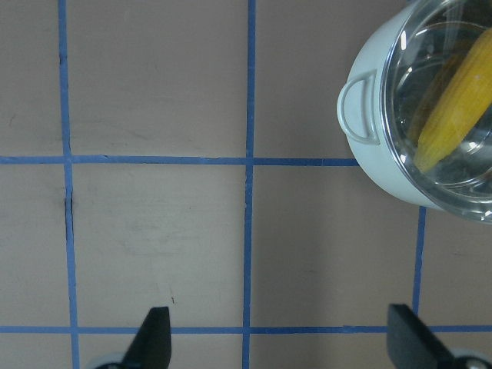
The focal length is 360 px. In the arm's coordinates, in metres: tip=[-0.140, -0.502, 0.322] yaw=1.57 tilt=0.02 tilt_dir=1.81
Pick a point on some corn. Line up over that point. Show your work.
Corn: pixel (465, 100)
Where the gripper would land: (252, 204)
Offset right in the image ≈ 0.228 m
Offset up in the image ≈ 0.124 m
Image right, in the arm's axes = (cos(yaw), sin(yaw)) = (cos(1.57), sin(1.57)) = (0.001, 1.000)
Image up, in the arm's axes = (-sin(yaw), cos(yaw)) = (-1.000, 0.001)
Move = offset right · image right + offset up · image up = 0.228 · (0.001, 1.000) + 0.124 · (-1.000, 0.001) = (-0.124, 0.228) m
Target = tip + move = (-0.140, -0.502) + (-0.124, 0.228) = (-0.264, -0.274) m
Distance to move = √((-0.124)² + 0.228²) = 0.260 m
Lined up already (within 0.02 m)? 0.260 ≥ 0.02, so no
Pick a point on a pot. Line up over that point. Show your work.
Pot: pixel (390, 94)
Where the gripper would land: (252, 204)
Offset right in the image ≈ 0.129 m
Offset up in the image ≈ 0.125 m
Image right, in the arm's axes = (cos(yaw), sin(yaw)) = (cos(1.57), sin(1.57)) = (0.001, 1.000)
Image up, in the arm's axes = (-sin(yaw), cos(yaw)) = (-1.000, 0.001)
Move = offset right · image right + offset up · image up = 0.129 · (0.001, 1.000) + 0.125 · (-1.000, 0.001) = (-0.125, 0.129) m
Target = tip + move = (-0.140, -0.502) + (-0.125, 0.129) = (-0.265, -0.373) m
Distance to move = √((-0.125)² + 0.129²) = 0.180 m
Lined up already (within 0.02 m)? 0.180 ≥ 0.02, so no
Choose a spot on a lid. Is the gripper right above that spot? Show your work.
Lid: pixel (436, 86)
Where the gripper would land: (252, 204)
Offset right in the image ≈ 0.221 m
Offset up in the image ≈ 0.147 m
Image right, in the arm's axes = (cos(yaw), sin(yaw)) = (cos(1.57), sin(1.57)) = (0.001, 1.000)
Image up, in the arm's axes = (-sin(yaw), cos(yaw)) = (-1.000, 0.001)
Move = offset right · image right + offset up · image up = 0.221 · (0.001, 1.000) + 0.147 · (-1.000, 0.001) = (-0.147, 0.221) m
Target = tip + move = (-0.140, -0.502) + (-0.147, 0.221) = (-0.287, -0.281) m
Distance to move = √((-0.147)² + 0.221²) = 0.265 m
Lined up (within 0.02 m)? 0.265 ≥ 0.02, so no
